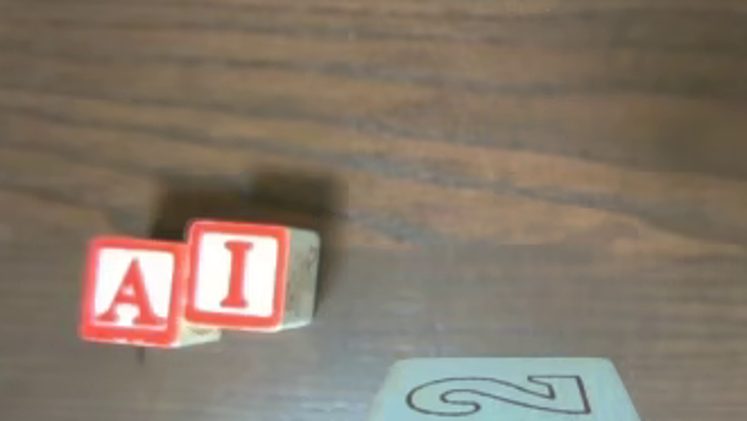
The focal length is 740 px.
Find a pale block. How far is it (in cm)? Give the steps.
Location: (254, 259)
Opposite edges: (192, 274), (316, 277)
Apparent size = √((316 - 192)² + (277 - 274)²) = 124 px
Actual size ≈ 3.6 cm
Distance = focal length × actual size / apparent size = 740 × 3.6 / 124 = 21.5 cm
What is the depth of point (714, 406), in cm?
22.4
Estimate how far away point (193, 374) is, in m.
0.238
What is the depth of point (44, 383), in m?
0.242
